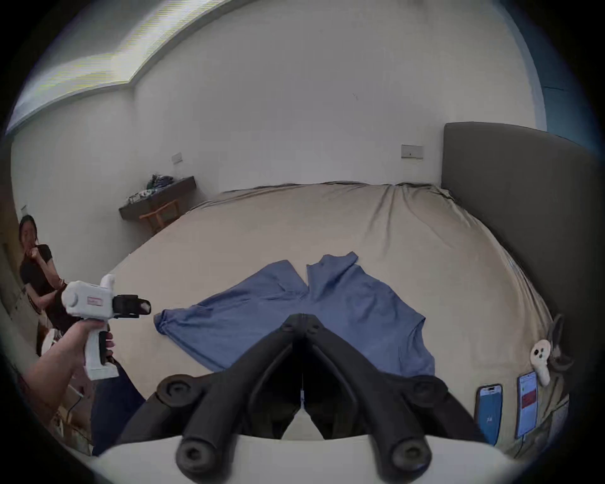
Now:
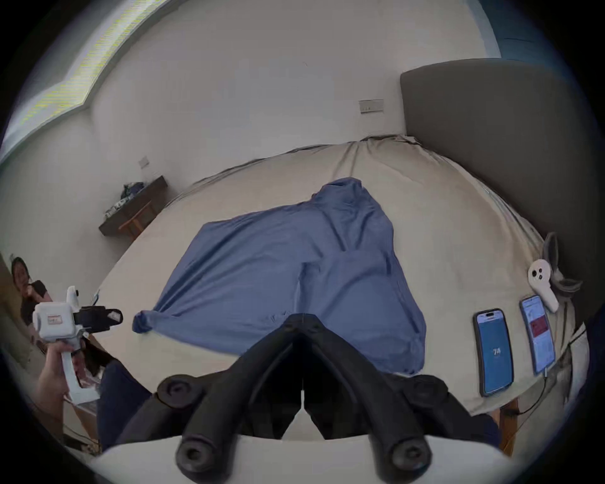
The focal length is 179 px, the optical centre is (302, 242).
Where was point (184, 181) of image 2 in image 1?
[214, 186]
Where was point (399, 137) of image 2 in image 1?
[434, 187]
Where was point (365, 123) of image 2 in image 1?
[403, 167]
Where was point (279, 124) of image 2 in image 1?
[320, 153]
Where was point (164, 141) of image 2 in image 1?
[201, 143]
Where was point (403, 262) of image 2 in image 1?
[427, 331]
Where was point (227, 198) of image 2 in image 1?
[258, 221]
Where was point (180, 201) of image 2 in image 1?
[207, 208]
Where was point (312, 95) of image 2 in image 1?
[357, 130]
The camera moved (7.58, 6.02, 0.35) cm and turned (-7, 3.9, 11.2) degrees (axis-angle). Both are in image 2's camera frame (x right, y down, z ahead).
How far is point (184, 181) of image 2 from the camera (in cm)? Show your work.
Match in image 1: (214, 186)
Lens distortion: too large to triangulate
Depth by eye ≈ 147.3 cm
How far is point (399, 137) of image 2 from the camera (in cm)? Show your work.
Match in image 1: (434, 187)
Lens distortion: too large to triangulate
Depth by eye ≈ 102.6 cm
